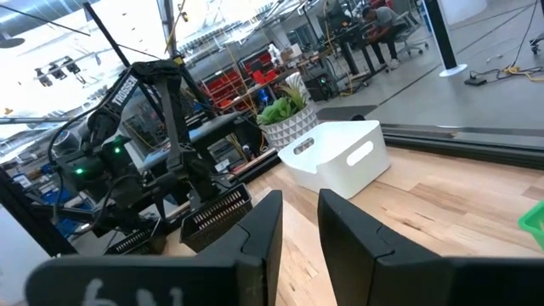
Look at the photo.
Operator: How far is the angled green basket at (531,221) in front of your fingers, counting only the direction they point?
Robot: 8.9 centimetres
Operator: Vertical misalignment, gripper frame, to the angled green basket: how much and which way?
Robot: down by 7.0 centimetres
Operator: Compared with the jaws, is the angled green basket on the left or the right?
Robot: right
